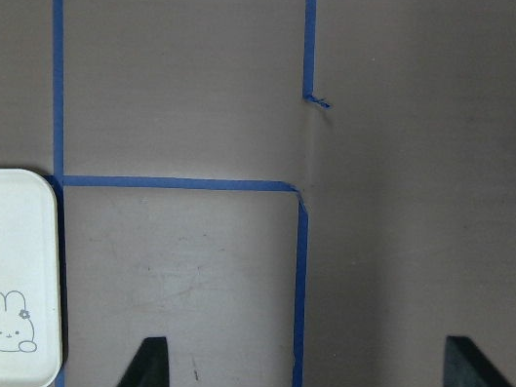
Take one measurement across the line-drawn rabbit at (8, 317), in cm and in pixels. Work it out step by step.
True span ≈ 6.1 cm
Opposite edges: (7, 351), (9, 291)
Apparent span = √((9 - 7)² + (351 - 291)²) = 60 px
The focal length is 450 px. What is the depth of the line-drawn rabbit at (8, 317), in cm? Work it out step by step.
Depth = focal length · true span / apparent span = 450 · 6.1 / 60 = 45.8 cm
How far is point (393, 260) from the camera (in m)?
0.447
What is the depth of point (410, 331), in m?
0.453
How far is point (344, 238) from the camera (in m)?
0.445
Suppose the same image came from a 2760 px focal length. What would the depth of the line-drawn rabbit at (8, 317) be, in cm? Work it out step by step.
Depth = focal length · true span / apparent span = 2760 · 6.1 / 60 = 280.6 cm
